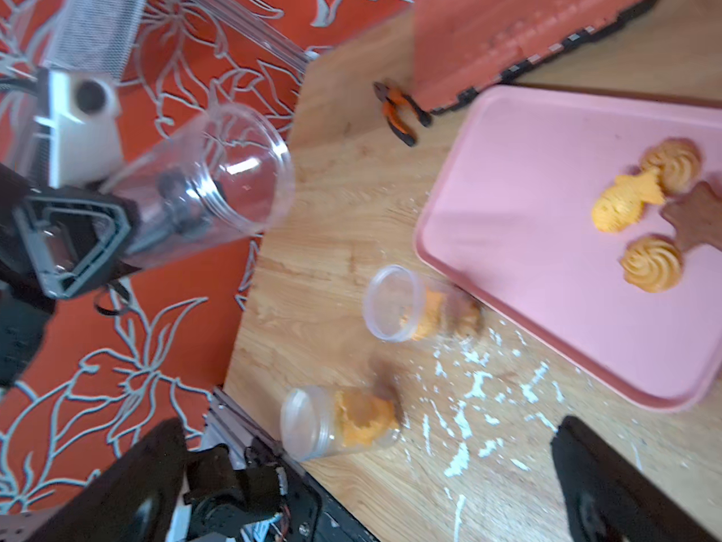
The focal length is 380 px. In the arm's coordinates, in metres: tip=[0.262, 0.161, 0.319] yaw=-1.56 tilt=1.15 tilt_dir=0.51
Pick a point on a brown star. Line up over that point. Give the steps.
Brown star: at (704, 216)
Going straight down, the gripper lands at: (674, 432)
Error right in the image ≈ 0.061 m
Error up in the image ≈ 0.132 m
Image right, in the arm's axes = (cos(yaw), sin(yaw)) = (cos(-1.56), sin(-1.56)) = (0.011, -1.000)
Image up, in the arm's axes = (-sin(yaw), cos(yaw)) = (1.000, 0.011)
Move = error right × image right + error up × image up = 0.061 × (0.011, -1.000) + 0.132 × (1.000, 0.011) = (0.133, -0.060) m
New position = tip + move = (0.262, 0.161) + (0.133, -0.060) = (0.395, 0.101) m
Length of the move = √(0.133² + (-0.060)²) = 0.146 m
Lined up to begin with (within 0.02 m)? 0.146 ≥ 0.02, so no
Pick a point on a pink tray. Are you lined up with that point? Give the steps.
Pink tray: at (508, 235)
Going straight down, the gripper lands at: (674, 432)
Error right in the image ≈ -0.095 m
Error up in the image ≈ 0.174 m
Image right, in the arm's axes = (cos(yaw), sin(yaw)) = (cos(-1.56), sin(-1.56)) = (0.011, -1.000)
Image up, in the arm's axes = (-sin(yaw), cos(yaw)) = (1.000, 0.011)
Move = error right × image right + error up × image up = -0.095 × (0.011, -1.000) + 0.174 × (1.000, 0.011) = (0.173, 0.097) m
New position = tip + move = (0.262, 0.161) + (0.173, 0.097) = (0.435, 0.258) m
Length of the move = √(0.173² + 0.097²) = 0.198 m
Lined up (within 0.02 m)? 0.198 ≥ 0.02, so no
